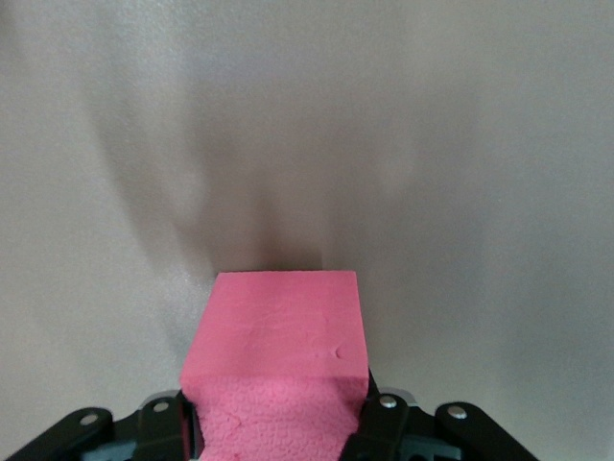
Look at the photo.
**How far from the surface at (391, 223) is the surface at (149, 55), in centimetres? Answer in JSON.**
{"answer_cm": 11.4}

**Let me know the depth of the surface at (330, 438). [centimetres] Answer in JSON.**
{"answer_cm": 11.3}

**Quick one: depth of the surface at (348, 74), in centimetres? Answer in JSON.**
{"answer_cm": 13.8}

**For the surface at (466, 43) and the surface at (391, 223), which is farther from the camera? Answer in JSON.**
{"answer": "surface at (391, 223)"}

